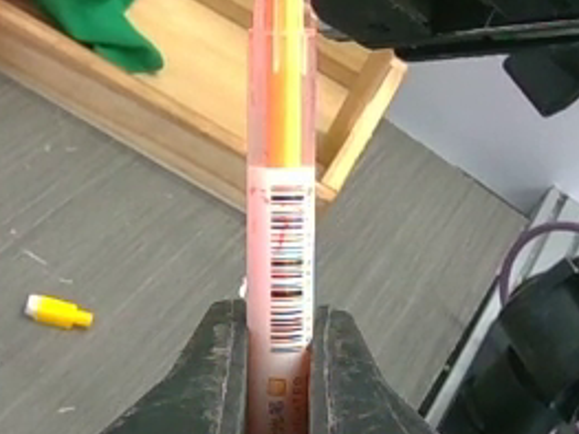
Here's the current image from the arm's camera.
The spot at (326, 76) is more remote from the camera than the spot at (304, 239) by 707 millimetres.
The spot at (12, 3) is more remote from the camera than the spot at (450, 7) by 519 millimetres.
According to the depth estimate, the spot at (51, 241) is 583 millimetres from the camera.
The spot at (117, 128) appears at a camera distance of 667 millimetres.
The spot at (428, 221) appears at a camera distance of 754 millimetres.
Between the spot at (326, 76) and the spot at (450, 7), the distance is 663 millimetres.
